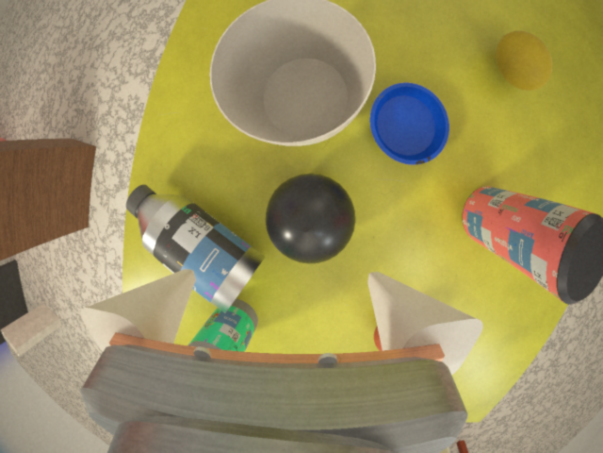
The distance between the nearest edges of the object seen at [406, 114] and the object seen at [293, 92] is 14 mm.
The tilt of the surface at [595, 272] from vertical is 90°.
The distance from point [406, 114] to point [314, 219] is 123 mm.
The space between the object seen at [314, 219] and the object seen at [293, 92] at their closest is 21 mm.
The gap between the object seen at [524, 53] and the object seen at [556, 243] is 96 mm.
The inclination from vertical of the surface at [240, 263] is 35°.
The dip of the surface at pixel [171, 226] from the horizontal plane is 33°.
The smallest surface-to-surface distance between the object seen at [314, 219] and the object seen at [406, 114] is 44 mm.
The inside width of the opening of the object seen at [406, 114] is 60 mm.
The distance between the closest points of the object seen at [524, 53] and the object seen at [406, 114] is 76 mm.
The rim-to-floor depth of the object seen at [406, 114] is 13 mm.
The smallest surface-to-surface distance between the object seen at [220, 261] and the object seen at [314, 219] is 19 mm.
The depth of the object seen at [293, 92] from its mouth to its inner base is 80 mm.
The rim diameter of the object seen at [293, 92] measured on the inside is 92 mm.
